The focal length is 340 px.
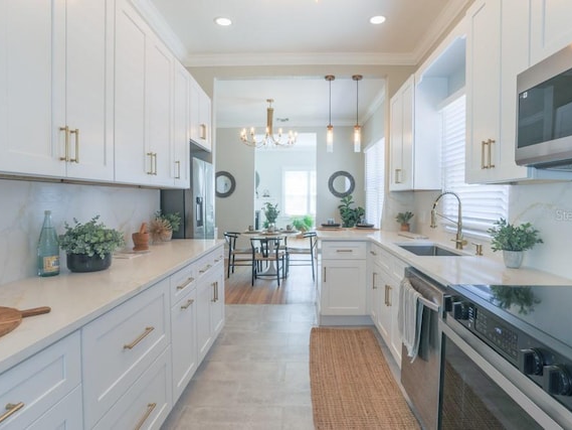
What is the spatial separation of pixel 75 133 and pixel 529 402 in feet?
6.24

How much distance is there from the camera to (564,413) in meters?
0.77

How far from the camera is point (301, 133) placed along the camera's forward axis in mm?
7241

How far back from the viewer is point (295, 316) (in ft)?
12.1

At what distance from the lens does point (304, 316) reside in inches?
145

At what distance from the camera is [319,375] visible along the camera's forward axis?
248 centimetres

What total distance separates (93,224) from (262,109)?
16.0 feet

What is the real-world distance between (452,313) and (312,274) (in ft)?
14.6

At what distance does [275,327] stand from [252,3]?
2.94 meters

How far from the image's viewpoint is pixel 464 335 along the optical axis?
1270 mm

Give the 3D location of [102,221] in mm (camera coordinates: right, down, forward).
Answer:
(-1246, 41, 2303)

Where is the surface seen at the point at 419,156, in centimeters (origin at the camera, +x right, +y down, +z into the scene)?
(124, -54, 308)

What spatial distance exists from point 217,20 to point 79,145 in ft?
6.85

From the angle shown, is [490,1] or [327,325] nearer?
[490,1]

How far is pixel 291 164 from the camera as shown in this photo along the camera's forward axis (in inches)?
442

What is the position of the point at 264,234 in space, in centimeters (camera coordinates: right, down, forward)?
(-33, 30, 524)

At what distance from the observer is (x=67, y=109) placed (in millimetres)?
1467

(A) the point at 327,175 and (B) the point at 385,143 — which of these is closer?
(B) the point at 385,143

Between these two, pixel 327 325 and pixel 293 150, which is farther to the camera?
pixel 293 150

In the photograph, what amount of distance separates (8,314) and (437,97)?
3.32 m

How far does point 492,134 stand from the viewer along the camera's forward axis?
170cm

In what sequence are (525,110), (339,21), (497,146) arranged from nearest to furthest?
(525,110)
(497,146)
(339,21)

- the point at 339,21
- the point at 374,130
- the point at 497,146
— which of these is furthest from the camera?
the point at 374,130
